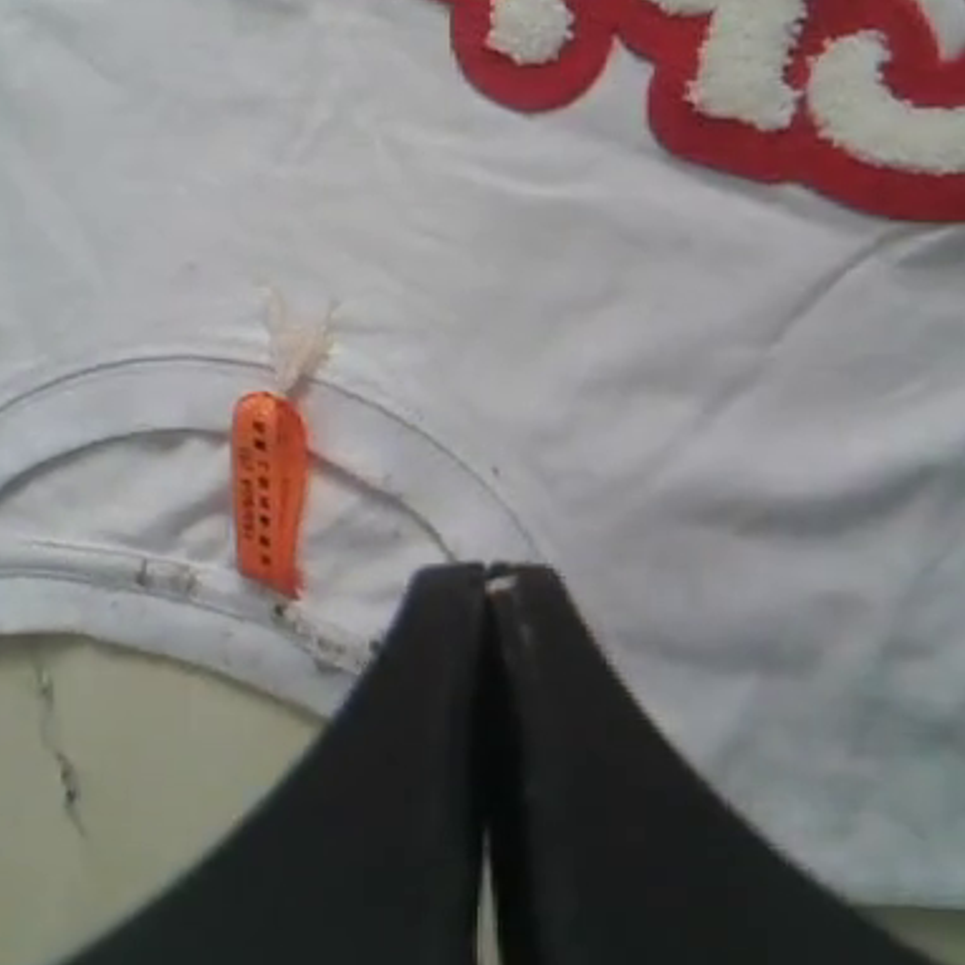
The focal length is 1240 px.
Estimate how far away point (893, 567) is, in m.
0.276
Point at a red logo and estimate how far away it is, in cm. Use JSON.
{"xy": [898, 8], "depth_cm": 26.9}
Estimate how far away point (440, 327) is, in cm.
29.8
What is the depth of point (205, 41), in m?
0.309
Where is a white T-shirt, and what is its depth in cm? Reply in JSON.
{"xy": [774, 167], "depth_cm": 27.7}
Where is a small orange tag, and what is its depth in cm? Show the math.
Location: (269, 425)
Endpoints: (271, 395), (271, 589)
Apparent size = 589 - 395 = 194 px
Physical size ≈ 4.9 cm
Depth = focal length × physical size / apparent size = 1240 × 4.9 / 194 = 31.3 cm
